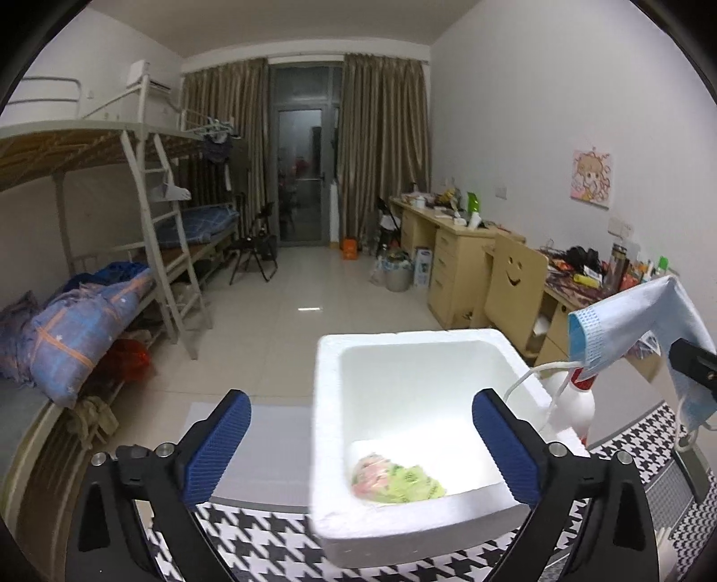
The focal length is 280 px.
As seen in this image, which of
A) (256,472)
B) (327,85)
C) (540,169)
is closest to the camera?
(256,472)

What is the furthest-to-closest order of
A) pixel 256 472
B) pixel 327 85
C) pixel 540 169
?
pixel 327 85
pixel 540 169
pixel 256 472

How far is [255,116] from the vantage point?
261.3 centimetres

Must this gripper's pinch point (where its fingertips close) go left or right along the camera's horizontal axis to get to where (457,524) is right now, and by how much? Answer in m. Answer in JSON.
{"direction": "right", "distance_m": 0.048}

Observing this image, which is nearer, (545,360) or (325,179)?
(545,360)

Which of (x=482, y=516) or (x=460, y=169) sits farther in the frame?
(x=460, y=169)

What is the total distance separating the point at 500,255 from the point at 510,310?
249 mm

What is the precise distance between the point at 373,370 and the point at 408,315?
1.91 meters

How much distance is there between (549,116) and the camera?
1.10 m

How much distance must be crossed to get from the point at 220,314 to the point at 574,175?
104.39 inches

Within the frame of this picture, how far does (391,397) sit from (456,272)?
61.29 inches

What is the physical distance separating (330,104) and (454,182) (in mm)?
1920

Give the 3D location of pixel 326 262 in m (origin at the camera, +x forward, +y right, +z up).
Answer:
(3.132, -0.395, 0.567)

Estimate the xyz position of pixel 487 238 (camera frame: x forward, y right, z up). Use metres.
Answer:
(1.575, 0.803, 0.465)

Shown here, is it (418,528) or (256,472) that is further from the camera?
(256,472)

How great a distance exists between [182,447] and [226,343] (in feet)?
6.08

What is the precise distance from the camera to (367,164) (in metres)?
3.11

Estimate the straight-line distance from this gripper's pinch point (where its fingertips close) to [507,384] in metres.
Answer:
0.15

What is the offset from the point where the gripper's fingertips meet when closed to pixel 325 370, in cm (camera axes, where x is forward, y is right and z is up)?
(7.2, -2.6, -0.9)

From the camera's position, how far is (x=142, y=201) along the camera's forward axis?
103.7 centimetres

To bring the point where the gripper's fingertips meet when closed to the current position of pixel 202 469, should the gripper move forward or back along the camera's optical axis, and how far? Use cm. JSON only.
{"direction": "back", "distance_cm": 6.4}

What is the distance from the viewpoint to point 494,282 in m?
1.18

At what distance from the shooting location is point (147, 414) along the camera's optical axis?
1.06 m

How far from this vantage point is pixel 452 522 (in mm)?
100

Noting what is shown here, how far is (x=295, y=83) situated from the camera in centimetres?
260.9

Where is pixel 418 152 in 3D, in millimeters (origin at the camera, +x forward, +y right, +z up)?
(3078, 740, 2054)

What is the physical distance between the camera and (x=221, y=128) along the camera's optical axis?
6.601 ft
